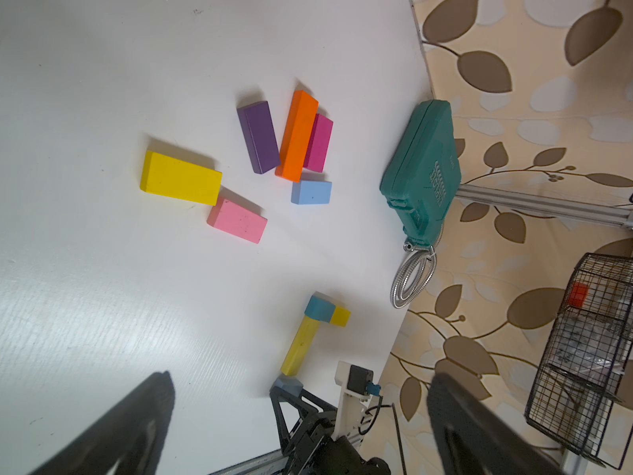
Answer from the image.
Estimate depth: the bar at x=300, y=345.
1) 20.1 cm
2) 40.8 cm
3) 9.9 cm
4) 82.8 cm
2
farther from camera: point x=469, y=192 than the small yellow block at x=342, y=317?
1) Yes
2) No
1
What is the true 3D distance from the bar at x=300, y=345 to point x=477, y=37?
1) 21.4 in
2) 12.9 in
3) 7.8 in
1
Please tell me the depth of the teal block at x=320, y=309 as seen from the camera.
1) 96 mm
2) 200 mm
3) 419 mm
3
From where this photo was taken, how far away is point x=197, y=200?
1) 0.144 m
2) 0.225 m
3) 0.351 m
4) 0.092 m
2
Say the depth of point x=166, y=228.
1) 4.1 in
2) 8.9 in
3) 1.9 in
2
